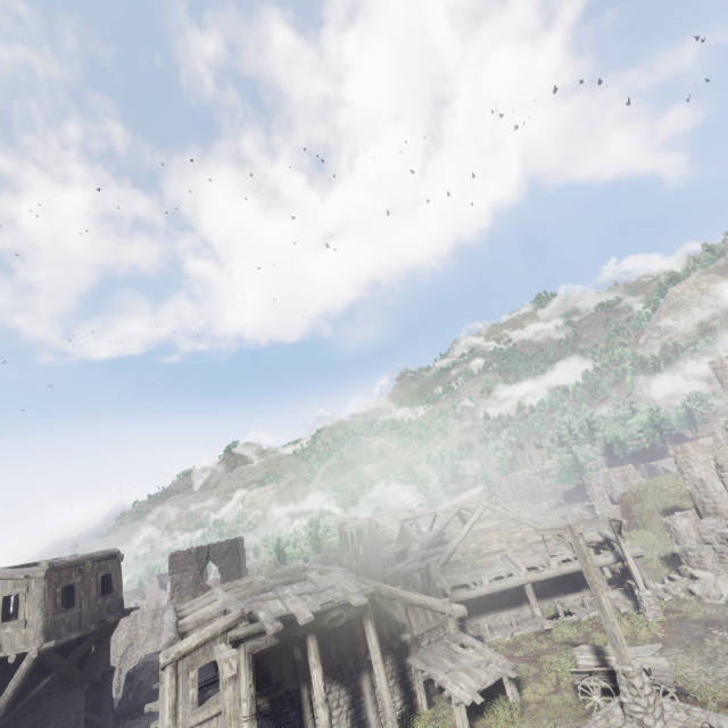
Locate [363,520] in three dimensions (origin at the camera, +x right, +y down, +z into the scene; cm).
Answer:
(-9, 2452, 5706)

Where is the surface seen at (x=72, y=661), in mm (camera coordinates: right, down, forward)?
(-13000, 13254, 16219)

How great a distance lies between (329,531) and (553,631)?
6651 centimetres

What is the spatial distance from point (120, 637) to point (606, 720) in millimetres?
50079

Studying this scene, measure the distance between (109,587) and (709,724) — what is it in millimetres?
23191

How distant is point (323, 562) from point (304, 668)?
197ft

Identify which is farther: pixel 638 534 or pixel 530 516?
pixel 530 516

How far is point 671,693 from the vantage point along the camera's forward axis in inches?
458

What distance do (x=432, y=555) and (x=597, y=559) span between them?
11.4 meters

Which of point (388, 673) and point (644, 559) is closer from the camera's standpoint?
point (388, 673)

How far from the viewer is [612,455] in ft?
239

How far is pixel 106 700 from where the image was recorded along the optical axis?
63.1ft

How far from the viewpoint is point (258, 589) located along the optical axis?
650 inches

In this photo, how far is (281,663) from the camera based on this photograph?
13.7 m

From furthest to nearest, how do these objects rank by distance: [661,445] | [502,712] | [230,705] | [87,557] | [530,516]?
[661,445], [530,516], [87,557], [502,712], [230,705]

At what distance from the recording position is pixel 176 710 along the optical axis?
1060 cm

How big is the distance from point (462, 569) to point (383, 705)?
11525mm

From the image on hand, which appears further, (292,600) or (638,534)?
(638,534)

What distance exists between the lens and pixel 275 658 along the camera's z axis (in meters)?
13.7

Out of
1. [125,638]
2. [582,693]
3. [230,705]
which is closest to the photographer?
[230,705]

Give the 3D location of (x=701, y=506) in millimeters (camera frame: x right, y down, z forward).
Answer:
(22136, 9370, 23891)

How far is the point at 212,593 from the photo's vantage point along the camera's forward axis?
62.7 ft

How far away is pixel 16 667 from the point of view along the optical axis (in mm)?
15234
